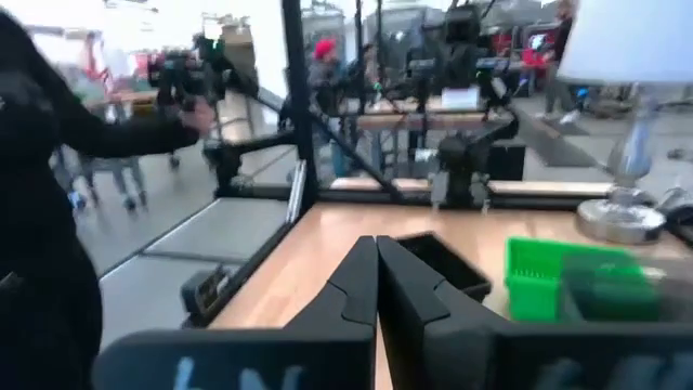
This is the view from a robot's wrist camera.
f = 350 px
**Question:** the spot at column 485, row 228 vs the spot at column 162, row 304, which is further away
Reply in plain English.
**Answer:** The farther one is the spot at column 162, row 304.

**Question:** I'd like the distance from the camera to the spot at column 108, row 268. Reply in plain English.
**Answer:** About 2493 millimetres from the camera.

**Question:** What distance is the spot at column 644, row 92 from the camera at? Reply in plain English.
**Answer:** Approximately 545 millimetres.

